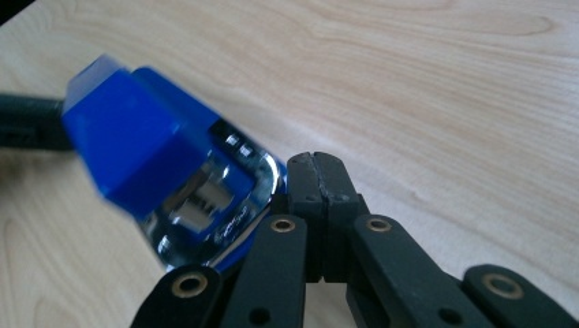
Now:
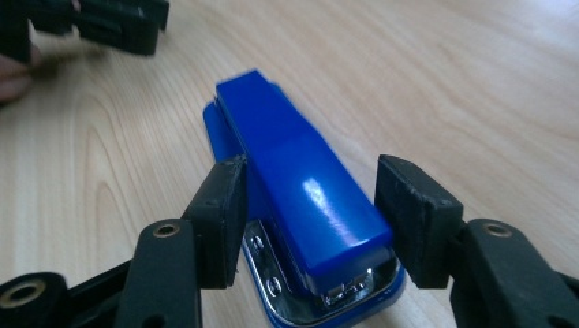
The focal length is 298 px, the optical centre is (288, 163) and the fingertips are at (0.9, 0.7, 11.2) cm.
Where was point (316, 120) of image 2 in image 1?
[200, 84]
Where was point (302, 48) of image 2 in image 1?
[179, 24]
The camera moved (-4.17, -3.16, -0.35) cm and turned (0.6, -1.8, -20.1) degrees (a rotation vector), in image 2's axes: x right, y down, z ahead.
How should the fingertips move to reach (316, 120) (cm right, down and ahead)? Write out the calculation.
In image 1: (200, 84)
Lens distortion: small
Corrected for the turn = (200, 84) rotated by (-0.6, 1.8, 20.1) degrees = (242, 64)
Shift in x = 242 − 316 = -74 px
Pixels from centre = 242 − 288 = -46 px
Depth = (focal length × move right − pixels from centre × move ahead) ÷ shift = (298 × (-4.17) − (-46) × (-0.35)) ÷ (-74) = (-1242.66 − 16.1) ÷ (-74) = -1258.76 ÷ (-74) = 17.0 cm
Right of the camera = (x − centre x) × depth ÷ focal length = (316 − 288) × 17.0 ÷ 298 = 1.6 cm
Down from the camera = (y − centre y) × depth ÷ focal length = (120 − 163) × 17.0 ÷ 298 = -2.5 cm
Offset = (right, down, depth) − fingertips = (1.6, -2.5, 17.0) − (0.9, 0.7, 11.2) = (0.7, -3.2, 5.8) cm
Is that point where the fingertips would close? no
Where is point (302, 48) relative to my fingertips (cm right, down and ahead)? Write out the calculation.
In image 1: (179, 24)
Lens distortion: small
Corrected for the turn = (179, 24) rotated by (-0.6, 1.8, 20.1) degrees = (243, 2)
Shift in x = 243 − 302 = -59 px
Pixels from centre = 243 − 288 = -45 px
Depth = (focal length × move right − pixels from centre × move ahead) ÷ shift = (298 × (-4.17) − (-45) × (-0.35)) ÷ (-59) = (-1242.66 − 15.75) ÷ (-59) = -1258.41 ÷ (-59) = 21.3 cm
Right of the camera = (x − centre x) × depth ÷ focal length = (302 − 288) × 21.3 ÷ 298 = 1.0 cm
Down from the camera = (y − centre y) × depth ÷ focal length = (48 − 163) × 21.3 ÷ 298 = -8.2 cm
Offset = (right, down, depth) − fingertips = (1.0, -8.2, 21.3) − (0.9, 0.7, 11.2) = (0.1, -8.9, 10.1) cm
Is that point where the fingertips would close? no
